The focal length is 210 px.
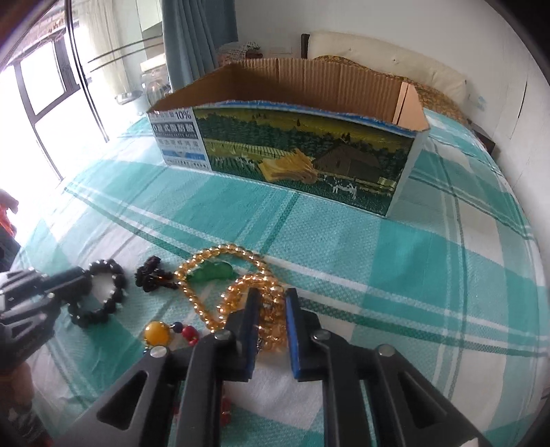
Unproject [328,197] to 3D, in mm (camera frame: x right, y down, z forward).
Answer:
(51, -36, 180)

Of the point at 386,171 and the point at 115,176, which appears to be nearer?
the point at 386,171

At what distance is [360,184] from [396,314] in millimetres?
102

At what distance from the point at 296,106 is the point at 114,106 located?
3.076m

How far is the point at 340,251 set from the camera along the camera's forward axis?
15.2 centimetres

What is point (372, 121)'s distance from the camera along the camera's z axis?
10.8cm

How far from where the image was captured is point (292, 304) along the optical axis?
103mm

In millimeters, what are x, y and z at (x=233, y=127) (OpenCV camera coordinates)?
(-32, -93, 159)

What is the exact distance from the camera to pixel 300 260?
0.150 meters

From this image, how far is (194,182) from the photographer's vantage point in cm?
21.3

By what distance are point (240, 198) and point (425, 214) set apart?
182 millimetres

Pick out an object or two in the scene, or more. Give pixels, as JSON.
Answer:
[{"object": "amber necklace", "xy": [237, 292]}]

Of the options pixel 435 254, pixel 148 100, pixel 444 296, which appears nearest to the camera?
pixel 444 296

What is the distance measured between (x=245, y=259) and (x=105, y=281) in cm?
13.5

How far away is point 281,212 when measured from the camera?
17.8cm

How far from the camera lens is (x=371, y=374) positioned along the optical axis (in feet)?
0.202

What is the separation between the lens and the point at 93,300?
0.136 m

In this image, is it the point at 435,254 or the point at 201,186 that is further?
the point at 201,186
